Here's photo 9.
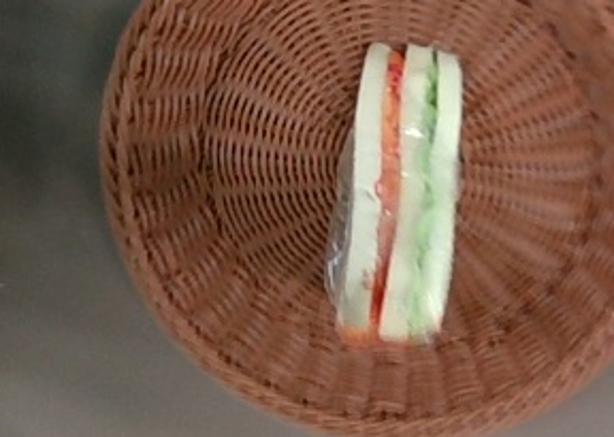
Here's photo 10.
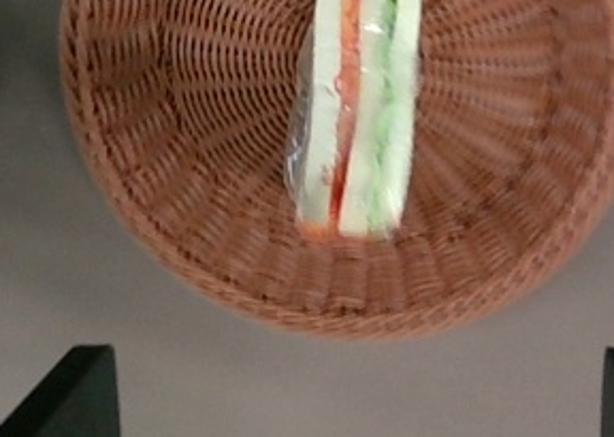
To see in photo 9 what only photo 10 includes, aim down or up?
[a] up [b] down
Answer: b
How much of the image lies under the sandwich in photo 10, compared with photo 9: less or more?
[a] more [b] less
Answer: a
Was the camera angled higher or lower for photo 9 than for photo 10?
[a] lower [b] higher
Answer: b
